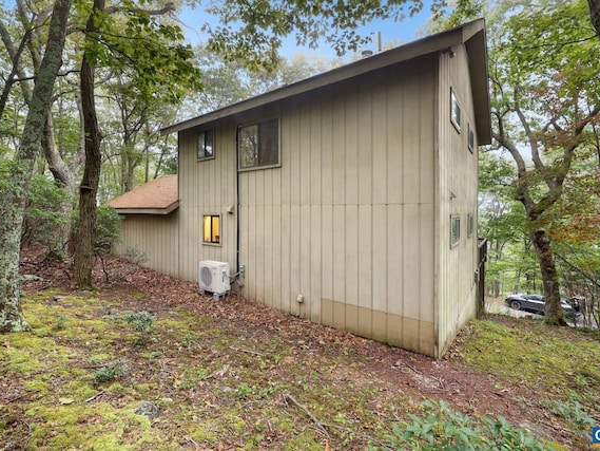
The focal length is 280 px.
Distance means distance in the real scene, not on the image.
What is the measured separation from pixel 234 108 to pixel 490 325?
862 centimetres

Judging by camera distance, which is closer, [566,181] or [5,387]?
[5,387]

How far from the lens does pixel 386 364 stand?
419 centimetres

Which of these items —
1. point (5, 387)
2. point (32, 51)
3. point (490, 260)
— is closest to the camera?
point (5, 387)

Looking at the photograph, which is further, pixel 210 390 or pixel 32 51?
pixel 32 51

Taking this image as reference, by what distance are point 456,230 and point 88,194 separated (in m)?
7.87

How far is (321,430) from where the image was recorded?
255 centimetres

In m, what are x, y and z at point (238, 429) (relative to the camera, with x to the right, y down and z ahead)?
(-0.52, 1.73, 2.42)

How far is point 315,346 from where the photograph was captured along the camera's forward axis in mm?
4657

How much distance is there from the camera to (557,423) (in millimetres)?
3239

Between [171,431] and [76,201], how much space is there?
7912mm

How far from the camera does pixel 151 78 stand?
5755 mm

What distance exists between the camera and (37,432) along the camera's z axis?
6.89ft

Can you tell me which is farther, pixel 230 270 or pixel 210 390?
pixel 230 270

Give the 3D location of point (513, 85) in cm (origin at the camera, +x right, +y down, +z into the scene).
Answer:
(759, -500, 995)

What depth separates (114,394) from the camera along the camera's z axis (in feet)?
8.76

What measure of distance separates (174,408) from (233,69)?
1801cm

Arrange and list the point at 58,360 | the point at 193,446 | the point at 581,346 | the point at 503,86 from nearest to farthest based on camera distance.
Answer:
the point at 193,446 < the point at 58,360 < the point at 581,346 < the point at 503,86

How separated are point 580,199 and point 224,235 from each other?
956 centimetres

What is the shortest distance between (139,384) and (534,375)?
569 centimetres

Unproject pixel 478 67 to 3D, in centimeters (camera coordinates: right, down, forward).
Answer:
(445, -395, 699)

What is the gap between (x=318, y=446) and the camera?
2356 millimetres

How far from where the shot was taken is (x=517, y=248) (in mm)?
16870
